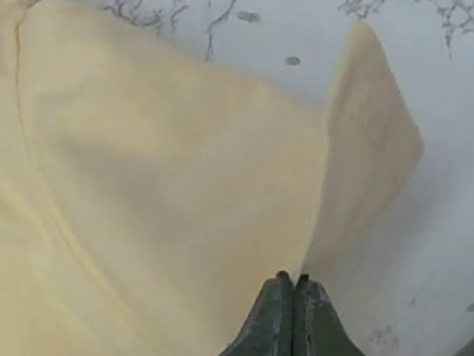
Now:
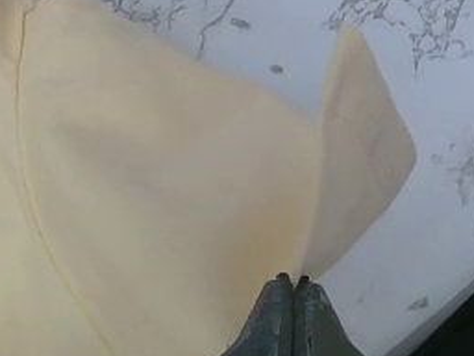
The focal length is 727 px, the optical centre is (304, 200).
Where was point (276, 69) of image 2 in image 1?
[292, 61]
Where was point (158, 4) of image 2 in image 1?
[159, 6]
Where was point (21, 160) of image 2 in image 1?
[29, 180]
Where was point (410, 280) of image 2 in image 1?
[467, 278]
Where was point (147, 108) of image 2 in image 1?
[147, 110]
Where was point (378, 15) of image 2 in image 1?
out of view
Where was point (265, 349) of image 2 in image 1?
on the gripper
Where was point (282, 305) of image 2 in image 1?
on the gripper
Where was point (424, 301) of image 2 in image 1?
out of view
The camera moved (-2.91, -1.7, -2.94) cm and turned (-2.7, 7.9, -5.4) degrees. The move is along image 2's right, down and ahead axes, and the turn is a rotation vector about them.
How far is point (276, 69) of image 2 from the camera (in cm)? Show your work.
Same point in image 1: (292, 61)
Lens distortion: small
Without the rotation = (292, 61) rotated by (2.7, -7.9, 5.4) degrees = (205, 18)
Parallax in x = 205 - 276 = -71 px
Pixels from centre = 205 - 304 = -99 px
Depth = (focal length × move right - pixels from centre × move ahead) / parallax = (727 × (-2.91) - (-99) × (-2.94)) / (-71) = (-2115.57 - 291.06) / (-71) = -2406.63 / (-71) = 33.9 cm
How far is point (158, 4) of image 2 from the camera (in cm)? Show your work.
Same point in image 1: (159, 6)
Lens distortion: small
Without the rotation = (159, 6) rotated by (2.7, -7.9, 5.4) degrees = (70, -58)
Parallax in x = 70 - 158 = -88 px
Pixels from centre = 70 - 304 = -234 px
Depth = (focal length × move right - pixels from centre × move ahead) / parallax = (727 × (-2.91) - (-234) × (-2.94)) / (-88) = (-2115.57 - 687.96) / (-88) = -2803.53 / (-88) = 31.9 cm
